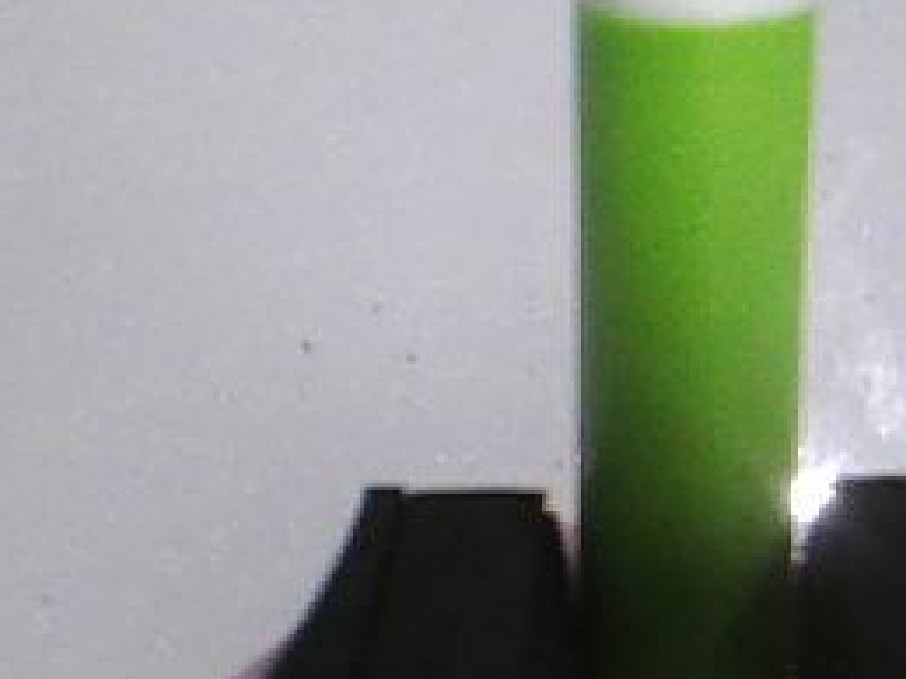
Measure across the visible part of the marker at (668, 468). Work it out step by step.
Physical size ≈ 1.4 cm
Opposite edges: (578, 468), (795, 468)
Size in the image = 795 - 578 = 217 px
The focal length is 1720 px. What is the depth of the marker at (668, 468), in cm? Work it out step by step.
Depth = focal length × physical size / size in the image = 1720 × 1.4 / 217 = 11.1 cm
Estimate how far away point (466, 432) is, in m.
0.277
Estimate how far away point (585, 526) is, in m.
0.110
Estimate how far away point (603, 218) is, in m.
0.102
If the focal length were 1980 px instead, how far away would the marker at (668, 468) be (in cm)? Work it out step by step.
Depth = focal length × physical size / size in the image = 1980 × 1.4 / 217 = 12.8 cm
